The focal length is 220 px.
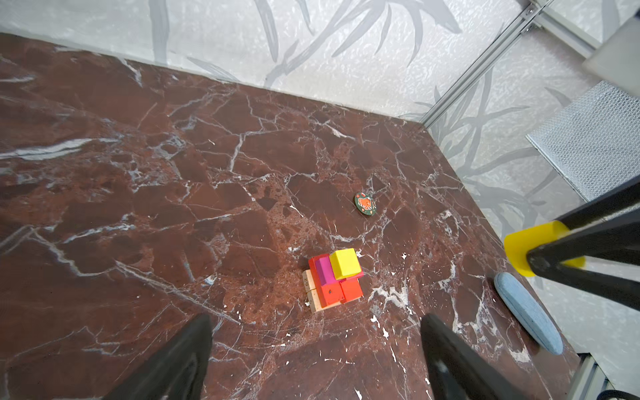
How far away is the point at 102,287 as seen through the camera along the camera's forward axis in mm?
216

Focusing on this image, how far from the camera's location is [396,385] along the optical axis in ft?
0.971

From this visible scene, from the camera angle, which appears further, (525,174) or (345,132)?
(525,174)

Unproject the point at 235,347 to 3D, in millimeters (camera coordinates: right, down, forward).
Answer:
(-89, 148, 240)

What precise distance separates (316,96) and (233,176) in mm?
358

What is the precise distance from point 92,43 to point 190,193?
0.301m

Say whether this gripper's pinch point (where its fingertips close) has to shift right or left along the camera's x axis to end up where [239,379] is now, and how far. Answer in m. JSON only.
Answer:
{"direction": "left", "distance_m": 0.079}

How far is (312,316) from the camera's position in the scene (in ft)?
0.957

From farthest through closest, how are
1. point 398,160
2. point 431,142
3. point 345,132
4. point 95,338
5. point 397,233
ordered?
point 431,142, point 398,160, point 345,132, point 397,233, point 95,338

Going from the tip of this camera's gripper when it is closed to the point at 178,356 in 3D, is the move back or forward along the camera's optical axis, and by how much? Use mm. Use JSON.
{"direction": "back", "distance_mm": 20}

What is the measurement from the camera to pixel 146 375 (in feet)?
0.210

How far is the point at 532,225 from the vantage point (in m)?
0.619

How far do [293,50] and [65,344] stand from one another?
0.533m

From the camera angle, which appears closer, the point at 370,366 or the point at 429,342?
the point at 429,342

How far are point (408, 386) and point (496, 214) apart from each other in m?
0.603

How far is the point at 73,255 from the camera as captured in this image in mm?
219

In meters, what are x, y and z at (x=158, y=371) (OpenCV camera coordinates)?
(-0.047, 0.047, 0.065)

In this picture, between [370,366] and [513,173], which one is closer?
[370,366]

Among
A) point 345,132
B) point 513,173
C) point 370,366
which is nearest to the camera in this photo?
point 370,366

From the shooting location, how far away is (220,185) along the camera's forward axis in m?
0.327

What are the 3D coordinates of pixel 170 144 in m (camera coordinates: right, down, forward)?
(-0.214, -0.075, 0.325)

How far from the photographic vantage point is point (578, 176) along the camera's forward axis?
0.466m

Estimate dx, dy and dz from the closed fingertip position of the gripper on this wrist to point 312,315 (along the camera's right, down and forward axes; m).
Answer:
(-0.007, 0.091, 0.198)

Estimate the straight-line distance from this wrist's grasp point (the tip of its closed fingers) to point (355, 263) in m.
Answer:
0.198

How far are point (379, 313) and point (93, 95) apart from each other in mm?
499

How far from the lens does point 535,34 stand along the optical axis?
1.940ft

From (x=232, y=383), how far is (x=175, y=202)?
8.04 inches
